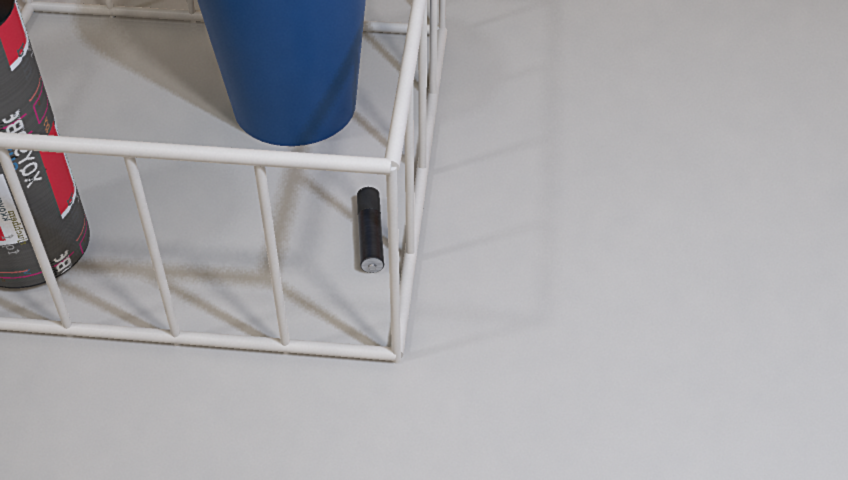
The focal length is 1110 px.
the battery seen at [370, 230] depth estimate = 49 centimeters
foreground pick, the surface at [50, 142] vs the surface at [693, 415] = The surface at [50, 142]
the surface at [176, 141] camera distance = 55 centimeters
farther object (the surface at [158, 148] | the surface at [691, 369]) = The surface at [691, 369]
the battery seen at [370, 230] ↔ the surface at [693, 415] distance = 16 centimeters
range to the surface at [8, 79] = 41 centimeters
distance camera to the surface at [407, 34] = 42 centimeters
